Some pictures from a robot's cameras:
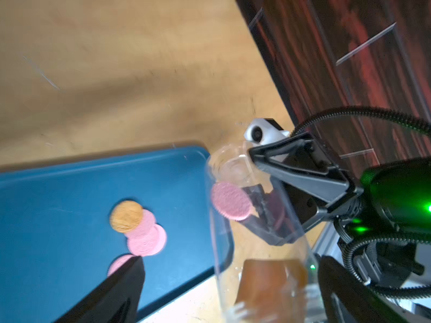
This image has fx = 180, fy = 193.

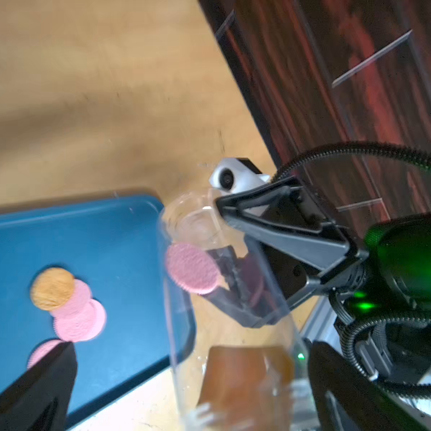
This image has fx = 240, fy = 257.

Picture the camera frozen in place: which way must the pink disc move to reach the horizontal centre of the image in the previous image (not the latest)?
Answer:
Right.
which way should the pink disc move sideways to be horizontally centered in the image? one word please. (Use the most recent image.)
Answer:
Right.
